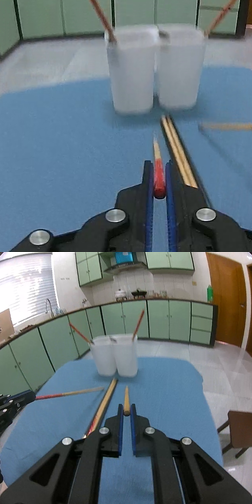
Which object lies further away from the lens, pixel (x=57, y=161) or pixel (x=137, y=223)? pixel (x=57, y=161)
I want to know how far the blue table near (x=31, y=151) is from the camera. 34.2 cm
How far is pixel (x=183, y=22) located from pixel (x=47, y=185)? 196.7 cm
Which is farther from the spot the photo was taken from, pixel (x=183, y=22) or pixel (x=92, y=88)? pixel (x=183, y=22)
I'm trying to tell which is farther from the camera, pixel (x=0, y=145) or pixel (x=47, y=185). pixel (x=0, y=145)
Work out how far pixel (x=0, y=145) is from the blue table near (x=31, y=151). 6.3 cm
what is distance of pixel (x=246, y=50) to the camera 176.9 cm
